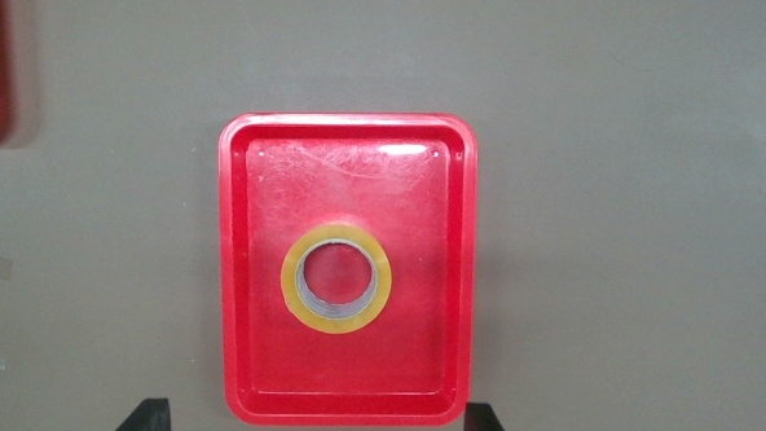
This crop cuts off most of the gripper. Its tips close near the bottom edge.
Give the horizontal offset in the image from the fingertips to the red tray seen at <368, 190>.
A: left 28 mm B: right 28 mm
B: right 28 mm
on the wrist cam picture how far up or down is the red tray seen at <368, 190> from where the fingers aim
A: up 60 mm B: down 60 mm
A: up 60 mm
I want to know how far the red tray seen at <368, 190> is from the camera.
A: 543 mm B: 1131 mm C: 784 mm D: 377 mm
A: 543 mm
